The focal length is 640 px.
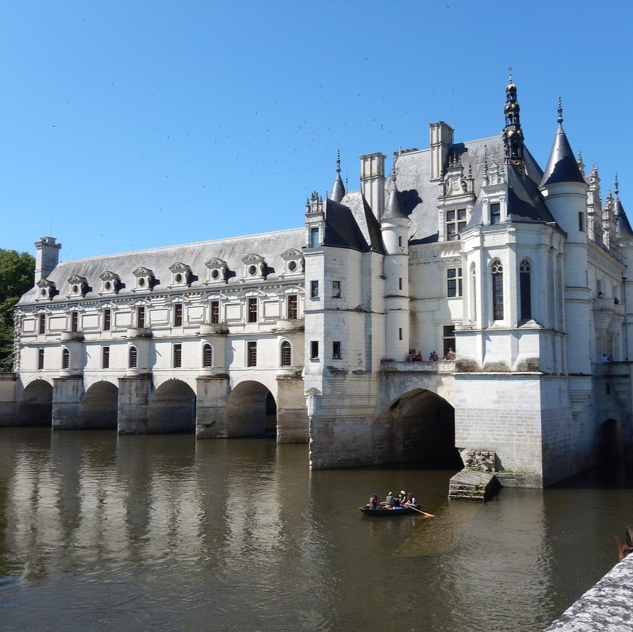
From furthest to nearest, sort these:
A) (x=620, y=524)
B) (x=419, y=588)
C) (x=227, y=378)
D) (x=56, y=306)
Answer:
1. (x=56, y=306)
2. (x=227, y=378)
3. (x=620, y=524)
4. (x=419, y=588)

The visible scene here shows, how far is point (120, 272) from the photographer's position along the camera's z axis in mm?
54312

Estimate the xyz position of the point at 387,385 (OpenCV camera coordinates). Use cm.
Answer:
(359, 352, 3266)

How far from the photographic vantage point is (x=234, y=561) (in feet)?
57.5

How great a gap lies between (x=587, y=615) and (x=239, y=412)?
136 feet

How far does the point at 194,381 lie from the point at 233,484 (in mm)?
19101

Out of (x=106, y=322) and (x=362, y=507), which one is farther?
(x=106, y=322)

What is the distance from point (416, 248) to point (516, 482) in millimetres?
13458

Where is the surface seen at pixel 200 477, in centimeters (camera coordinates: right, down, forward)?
(-549, 763, 3039)

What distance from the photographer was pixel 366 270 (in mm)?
33156

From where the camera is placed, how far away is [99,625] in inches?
526

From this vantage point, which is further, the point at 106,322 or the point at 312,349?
the point at 106,322

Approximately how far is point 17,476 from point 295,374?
16930 millimetres

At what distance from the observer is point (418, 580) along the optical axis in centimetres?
1588

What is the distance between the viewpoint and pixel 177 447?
41406 mm

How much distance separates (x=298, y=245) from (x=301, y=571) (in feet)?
100

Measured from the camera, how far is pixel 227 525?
2139 cm

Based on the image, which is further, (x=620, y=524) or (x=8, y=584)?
(x=620, y=524)

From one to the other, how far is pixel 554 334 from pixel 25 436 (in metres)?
39.3

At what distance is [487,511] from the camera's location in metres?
22.7

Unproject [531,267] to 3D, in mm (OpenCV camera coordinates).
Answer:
(9369, -2103, 27969)

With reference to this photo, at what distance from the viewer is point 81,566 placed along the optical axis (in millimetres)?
17141

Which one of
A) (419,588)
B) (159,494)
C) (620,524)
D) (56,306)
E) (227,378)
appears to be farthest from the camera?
(56,306)
